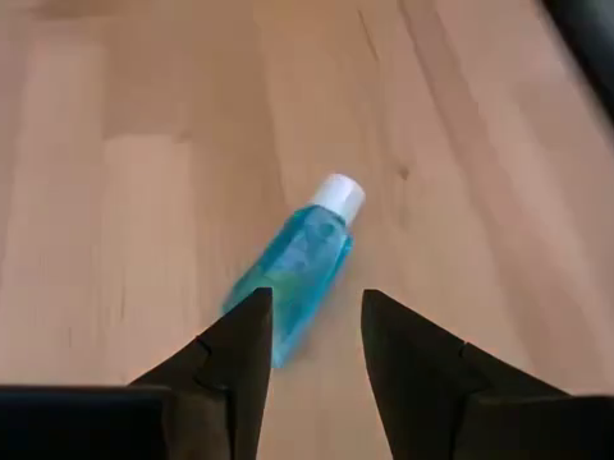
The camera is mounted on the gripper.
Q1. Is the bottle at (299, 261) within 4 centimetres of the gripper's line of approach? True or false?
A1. True

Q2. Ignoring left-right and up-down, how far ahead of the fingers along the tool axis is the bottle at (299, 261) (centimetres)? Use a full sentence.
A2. In the pointing direction, the distance still to close between the jaws and the bottle at (299, 261) is 7.3 centimetres.

